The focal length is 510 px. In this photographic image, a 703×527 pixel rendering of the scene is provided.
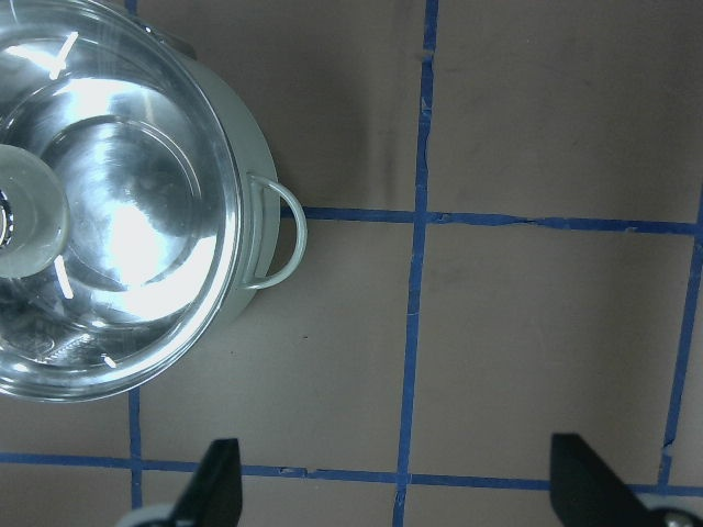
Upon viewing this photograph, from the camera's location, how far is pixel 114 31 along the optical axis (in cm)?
29.2

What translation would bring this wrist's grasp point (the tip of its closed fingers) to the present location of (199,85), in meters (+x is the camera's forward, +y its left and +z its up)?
(0.129, 0.101, 0.160)

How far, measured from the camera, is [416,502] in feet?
1.522

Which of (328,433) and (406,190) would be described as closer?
(406,190)

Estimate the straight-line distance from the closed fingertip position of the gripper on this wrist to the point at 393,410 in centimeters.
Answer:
30.2

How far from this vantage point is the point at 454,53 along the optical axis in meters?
0.406

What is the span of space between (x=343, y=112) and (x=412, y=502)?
0.351 meters

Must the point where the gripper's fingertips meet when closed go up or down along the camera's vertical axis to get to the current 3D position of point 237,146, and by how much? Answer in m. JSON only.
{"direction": "up", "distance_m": 0.128}

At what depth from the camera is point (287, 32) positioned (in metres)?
0.406

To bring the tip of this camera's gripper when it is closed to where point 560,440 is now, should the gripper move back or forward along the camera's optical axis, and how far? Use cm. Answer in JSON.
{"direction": "back", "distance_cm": 1.9}

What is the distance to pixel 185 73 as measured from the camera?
28.8 centimetres

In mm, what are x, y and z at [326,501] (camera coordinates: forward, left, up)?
(465, 29, -221)

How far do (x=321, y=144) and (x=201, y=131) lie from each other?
137mm

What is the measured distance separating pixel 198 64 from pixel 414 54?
6.73 inches

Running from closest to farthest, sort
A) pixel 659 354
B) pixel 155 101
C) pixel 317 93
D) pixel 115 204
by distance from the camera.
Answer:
1. pixel 155 101
2. pixel 115 204
3. pixel 317 93
4. pixel 659 354

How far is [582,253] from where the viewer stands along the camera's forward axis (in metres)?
0.428

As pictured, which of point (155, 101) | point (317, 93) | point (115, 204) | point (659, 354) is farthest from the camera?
point (659, 354)

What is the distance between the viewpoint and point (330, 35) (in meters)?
0.406

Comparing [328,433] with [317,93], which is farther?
[328,433]

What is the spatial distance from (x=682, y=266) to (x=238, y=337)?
0.384 m

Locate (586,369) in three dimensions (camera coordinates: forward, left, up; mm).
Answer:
(443, -199, -95)

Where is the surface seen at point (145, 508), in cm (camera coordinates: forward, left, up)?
(47.0, 19.8, -23.1)

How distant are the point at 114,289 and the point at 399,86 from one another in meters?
0.273

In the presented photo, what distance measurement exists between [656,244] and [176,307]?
39.1 centimetres

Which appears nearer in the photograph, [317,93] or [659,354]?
[317,93]

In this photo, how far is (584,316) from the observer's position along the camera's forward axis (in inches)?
17.16

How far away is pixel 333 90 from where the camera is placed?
41.2 centimetres
